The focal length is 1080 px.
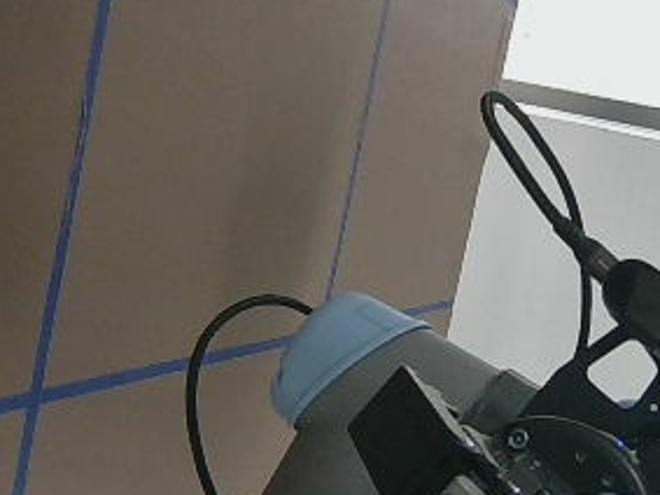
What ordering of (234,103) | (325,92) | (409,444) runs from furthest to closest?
(325,92)
(234,103)
(409,444)

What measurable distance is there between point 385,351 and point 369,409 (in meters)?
0.142

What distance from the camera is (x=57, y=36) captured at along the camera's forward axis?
645 mm

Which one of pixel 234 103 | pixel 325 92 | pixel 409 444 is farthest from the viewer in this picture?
pixel 325 92

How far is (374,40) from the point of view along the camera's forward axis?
1021 millimetres

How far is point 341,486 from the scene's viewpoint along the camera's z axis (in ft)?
1.621

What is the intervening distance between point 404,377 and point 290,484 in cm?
15.8

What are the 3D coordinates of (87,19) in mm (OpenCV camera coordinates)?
(-140, -133, 663)

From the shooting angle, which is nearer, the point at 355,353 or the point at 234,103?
the point at 355,353

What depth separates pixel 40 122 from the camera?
65.1 cm

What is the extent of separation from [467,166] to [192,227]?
0.596m

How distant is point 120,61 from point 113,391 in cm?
22.9

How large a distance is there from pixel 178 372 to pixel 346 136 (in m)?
0.290

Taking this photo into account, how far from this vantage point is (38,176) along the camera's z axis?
0.660 m

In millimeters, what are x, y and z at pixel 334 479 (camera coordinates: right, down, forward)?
(2, 106, 496)

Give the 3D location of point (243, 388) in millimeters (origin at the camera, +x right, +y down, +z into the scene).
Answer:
(-73, 122, 949)

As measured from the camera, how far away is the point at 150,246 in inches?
30.63

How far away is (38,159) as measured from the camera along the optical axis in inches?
25.84

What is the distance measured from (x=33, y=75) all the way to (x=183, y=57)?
14.3 cm

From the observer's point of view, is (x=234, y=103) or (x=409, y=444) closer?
(x=409, y=444)

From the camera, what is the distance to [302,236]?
98.4cm

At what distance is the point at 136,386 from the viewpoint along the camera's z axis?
2.634 ft
